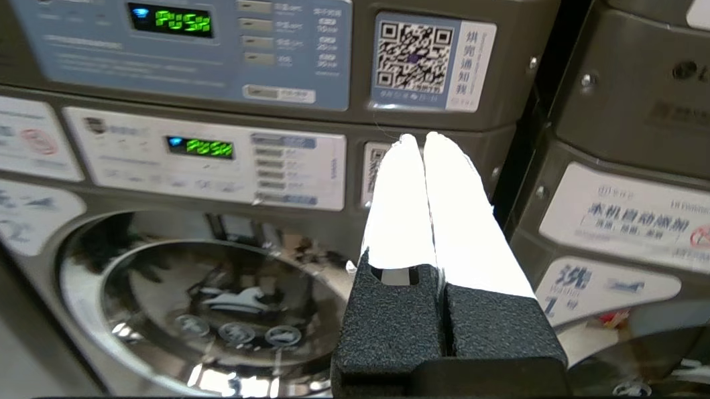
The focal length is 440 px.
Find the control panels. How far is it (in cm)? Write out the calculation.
Position in the image: (176, 51)
Edges: (19, 20), (350, 57)
Apparent span = √((350 − 19)² + (57 − 20)²) = 333 px
Actual span ≈ 29.2 cm
Depth = focal length × actual span ÷ apparent span = 440 × 29.2 ÷ 333 = 38.6 cm
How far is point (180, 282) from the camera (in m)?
0.656
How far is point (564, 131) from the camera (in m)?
0.436
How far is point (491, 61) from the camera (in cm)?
39.1
